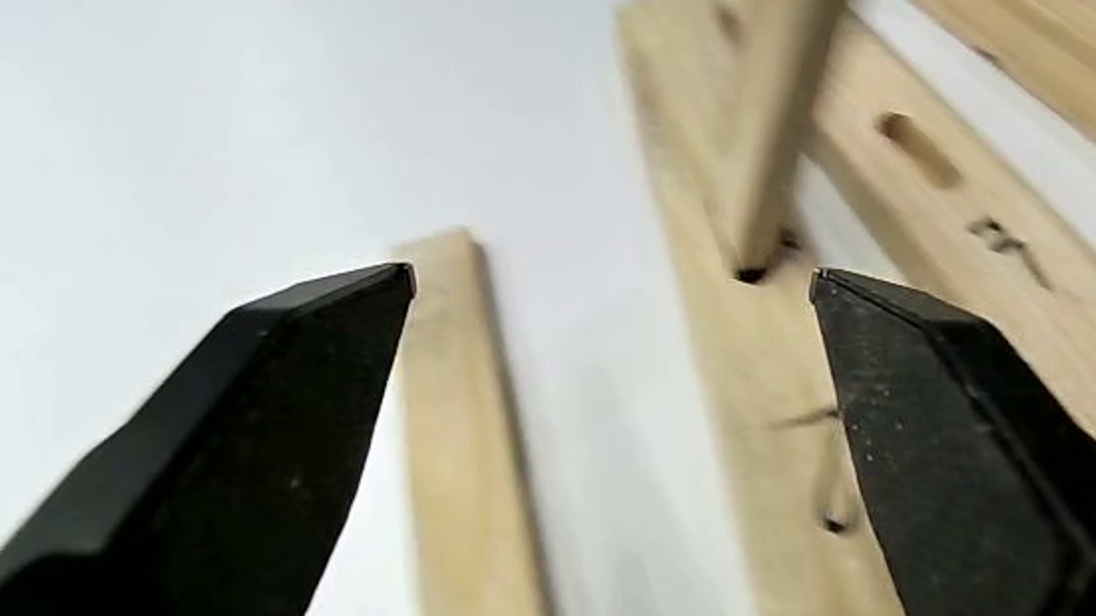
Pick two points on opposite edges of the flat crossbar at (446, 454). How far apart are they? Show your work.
Actual size ~ 2.8 cm
Edges: (402, 459), (519, 448)
Size in the image = sqrt((519 - 402)**2 + (459 - 448)**2) = 118 px
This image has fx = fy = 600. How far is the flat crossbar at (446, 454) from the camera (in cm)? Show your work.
Distance from the camera = focal length * actual size / size in the image = 600 * 2.8 / 118 = 14.2 cm
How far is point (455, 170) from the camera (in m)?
0.21
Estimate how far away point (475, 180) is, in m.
0.21
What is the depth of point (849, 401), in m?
0.09
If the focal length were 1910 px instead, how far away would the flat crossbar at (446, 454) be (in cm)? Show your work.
Distance from the camera = focal length * actual size / size in the image = 1910 * 2.8 / 118 = 45.3 cm
